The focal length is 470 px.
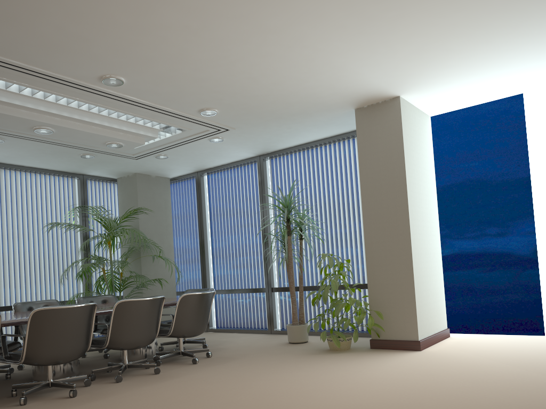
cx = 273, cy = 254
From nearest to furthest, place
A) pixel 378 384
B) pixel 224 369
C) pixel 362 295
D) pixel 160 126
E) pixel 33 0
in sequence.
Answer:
pixel 33 0, pixel 378 384, pixel 224 369, pixel 160 126, pixel 362 295

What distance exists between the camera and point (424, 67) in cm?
485

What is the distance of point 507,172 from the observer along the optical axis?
96.0 feet

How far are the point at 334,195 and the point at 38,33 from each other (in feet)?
15.2

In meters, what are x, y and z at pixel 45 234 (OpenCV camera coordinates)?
(-3.89, -0.35, 8.02)

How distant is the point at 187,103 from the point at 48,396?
11.3 ft

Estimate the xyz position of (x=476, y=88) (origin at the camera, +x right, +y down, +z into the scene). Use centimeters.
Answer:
(240, -196, 554)

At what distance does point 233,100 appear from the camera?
5.42 m

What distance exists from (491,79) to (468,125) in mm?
27498

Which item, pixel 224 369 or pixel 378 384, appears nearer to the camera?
pixel 378 384

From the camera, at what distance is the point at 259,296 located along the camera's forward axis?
824 centimetres

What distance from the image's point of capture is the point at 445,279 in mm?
30240

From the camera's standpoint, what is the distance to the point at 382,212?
5781 millimetres

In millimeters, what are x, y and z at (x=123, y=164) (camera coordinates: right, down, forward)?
(-2561, -1536, 8050)

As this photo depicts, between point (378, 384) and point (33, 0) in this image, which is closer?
point (33, 0)

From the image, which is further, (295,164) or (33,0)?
(295,164)

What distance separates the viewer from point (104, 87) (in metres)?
4.82

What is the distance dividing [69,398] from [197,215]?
5244mm

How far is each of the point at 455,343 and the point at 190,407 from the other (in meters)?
3.63

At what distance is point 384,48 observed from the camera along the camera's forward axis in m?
4.38

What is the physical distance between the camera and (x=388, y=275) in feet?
18.8

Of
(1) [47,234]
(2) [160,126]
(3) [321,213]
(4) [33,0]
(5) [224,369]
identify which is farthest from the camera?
(1) [47,234]

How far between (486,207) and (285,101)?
27534mm
